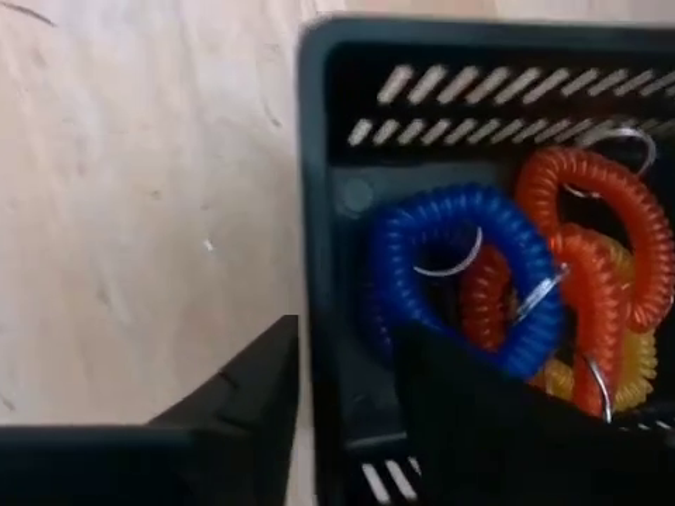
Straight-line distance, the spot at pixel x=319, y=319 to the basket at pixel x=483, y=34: 5.6 cm.
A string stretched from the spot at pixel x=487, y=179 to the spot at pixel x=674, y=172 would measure 6.7 cm.
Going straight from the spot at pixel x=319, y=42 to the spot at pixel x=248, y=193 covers 5.7 cm.
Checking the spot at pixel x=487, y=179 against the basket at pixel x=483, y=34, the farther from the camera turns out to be the spot at pixel x=487, y=179.
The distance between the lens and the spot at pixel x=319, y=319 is 7.5 cm.
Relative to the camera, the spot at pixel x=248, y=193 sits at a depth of 12.2 cm.
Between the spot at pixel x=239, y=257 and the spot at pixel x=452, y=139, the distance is 6.5 cm.
